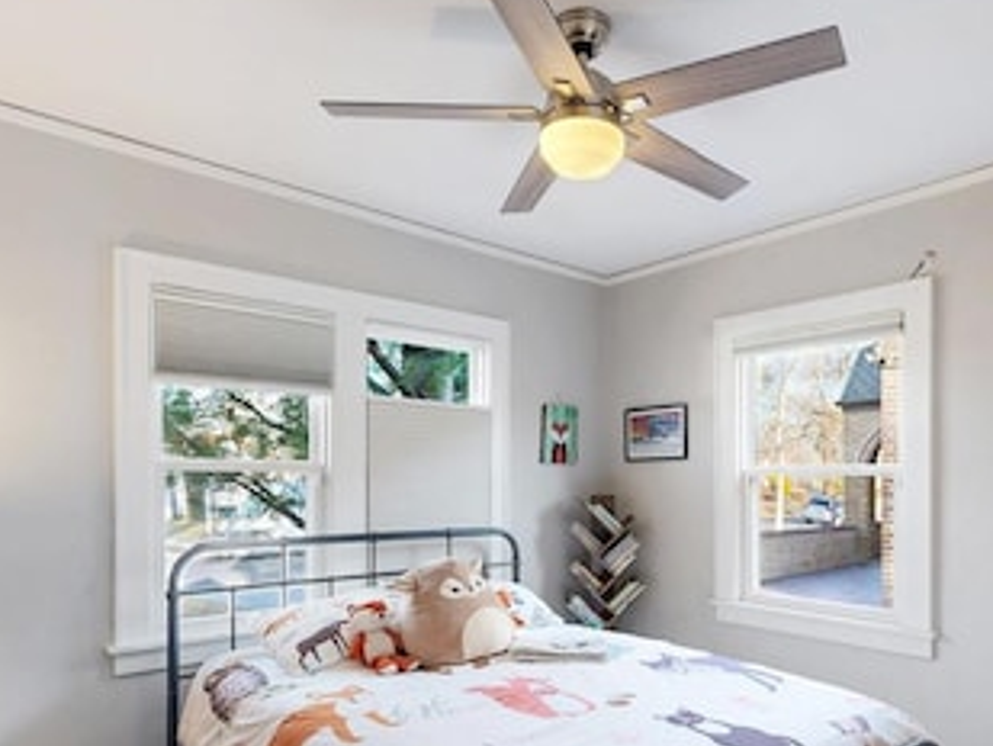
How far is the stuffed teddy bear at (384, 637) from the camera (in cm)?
268.2
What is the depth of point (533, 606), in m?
3.16
